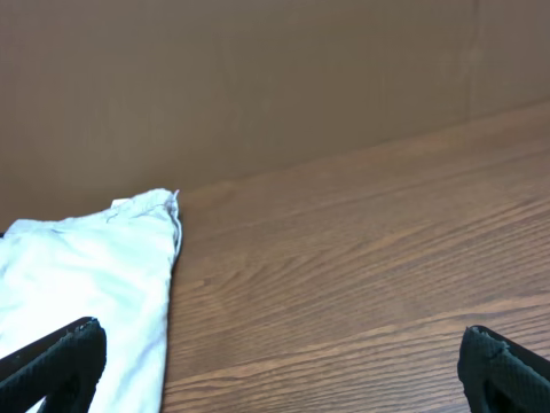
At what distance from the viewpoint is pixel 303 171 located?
1.952 ft

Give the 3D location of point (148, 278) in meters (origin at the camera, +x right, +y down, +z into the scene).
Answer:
(-0.130, 0.074, 0.386)

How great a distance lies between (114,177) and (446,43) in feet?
1.825

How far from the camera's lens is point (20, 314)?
0.348 m

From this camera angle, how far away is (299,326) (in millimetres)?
321

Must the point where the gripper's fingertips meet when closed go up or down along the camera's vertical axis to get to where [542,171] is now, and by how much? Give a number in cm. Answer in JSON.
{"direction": "up", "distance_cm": 7.6}

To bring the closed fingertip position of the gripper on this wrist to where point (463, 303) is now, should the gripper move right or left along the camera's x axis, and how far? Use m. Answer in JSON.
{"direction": "right", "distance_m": 0.153}

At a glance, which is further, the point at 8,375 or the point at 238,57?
the point at 238,57

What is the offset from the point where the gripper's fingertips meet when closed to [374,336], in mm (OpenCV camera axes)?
(77, 70, 198)

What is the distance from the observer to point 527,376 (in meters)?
0.069

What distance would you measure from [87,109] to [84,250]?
0.241 m

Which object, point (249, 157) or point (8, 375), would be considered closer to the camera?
point (8, 375)

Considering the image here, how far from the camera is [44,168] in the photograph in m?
0.590

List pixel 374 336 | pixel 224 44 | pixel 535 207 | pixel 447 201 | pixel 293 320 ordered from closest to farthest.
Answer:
pixel 374 336, pixel 293 320, pixel 535 207, pixel 447 201, pixel 224 44

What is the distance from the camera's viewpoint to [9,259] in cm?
40.7

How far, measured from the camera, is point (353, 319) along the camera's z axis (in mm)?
313

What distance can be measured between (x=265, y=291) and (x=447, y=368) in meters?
0.176

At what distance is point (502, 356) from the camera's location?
0.077m

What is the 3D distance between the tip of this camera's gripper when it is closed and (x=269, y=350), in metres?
0.228

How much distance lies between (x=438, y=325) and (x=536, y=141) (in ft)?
1.198

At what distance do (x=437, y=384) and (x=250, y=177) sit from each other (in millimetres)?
436

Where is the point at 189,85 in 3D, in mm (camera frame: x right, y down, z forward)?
(-123, -175, 543)

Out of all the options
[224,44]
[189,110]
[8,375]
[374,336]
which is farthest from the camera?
[189,110]

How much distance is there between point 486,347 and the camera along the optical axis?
0.083 metres

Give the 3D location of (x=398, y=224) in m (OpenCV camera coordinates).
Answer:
(0.138, 0.020, 0.414)

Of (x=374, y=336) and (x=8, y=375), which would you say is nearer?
(x=8, y=375)

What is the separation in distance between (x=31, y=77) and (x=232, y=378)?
488mm
